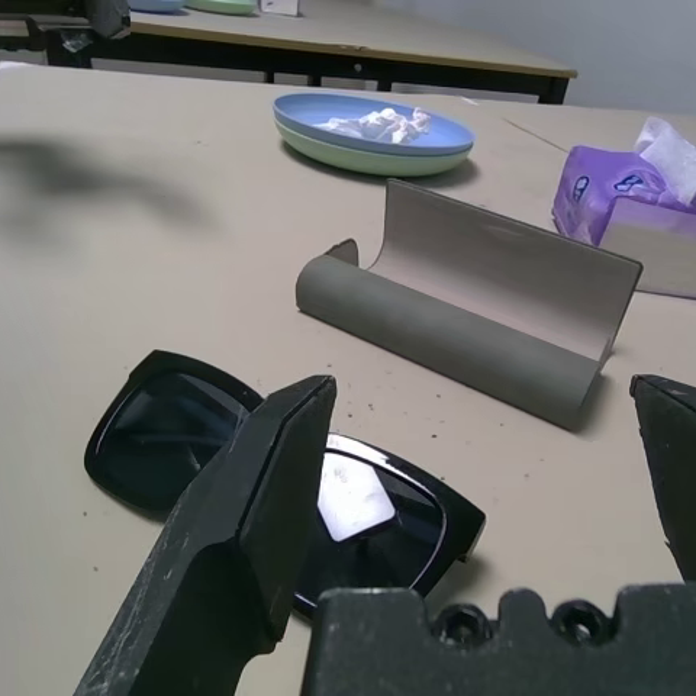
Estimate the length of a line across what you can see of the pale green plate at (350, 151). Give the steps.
Actual size ~ 14.7 cm
Opposite edges: (286, 142), (452, 167)
Size in the image = sqrt((452 - 286)**2 + (167 - 142)**2) = 168 px
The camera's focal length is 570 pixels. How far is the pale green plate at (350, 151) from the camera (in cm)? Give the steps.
Depth = focal length * actual size / size in the image = 570 * 14.7 / 168 = 49.9 cm
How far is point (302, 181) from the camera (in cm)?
45.4
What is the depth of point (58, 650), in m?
0.141
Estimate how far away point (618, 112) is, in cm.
104.6
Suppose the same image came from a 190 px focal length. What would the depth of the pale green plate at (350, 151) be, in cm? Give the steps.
Depth = focal length * actual size / size in the image = 190 * 14.7 / 168 = 16.6 cm
